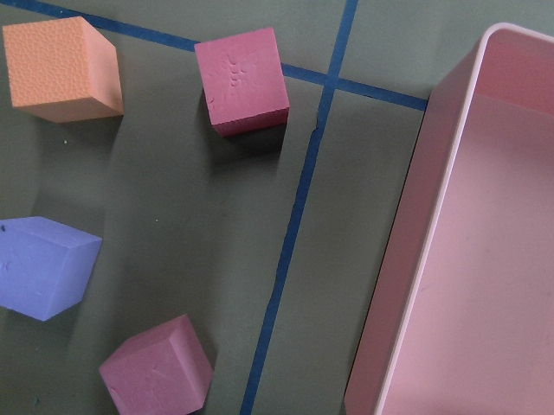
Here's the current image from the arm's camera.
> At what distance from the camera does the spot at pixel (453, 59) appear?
0.353 m.
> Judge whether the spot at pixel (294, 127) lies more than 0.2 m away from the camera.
Yes.
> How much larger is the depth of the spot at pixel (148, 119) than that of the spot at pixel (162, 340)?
0.049 m.
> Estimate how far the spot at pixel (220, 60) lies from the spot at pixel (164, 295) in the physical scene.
0.206 m.
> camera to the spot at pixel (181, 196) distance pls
0.355 m.
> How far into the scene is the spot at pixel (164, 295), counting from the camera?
0.358 m.
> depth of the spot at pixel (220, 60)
0.296 m.
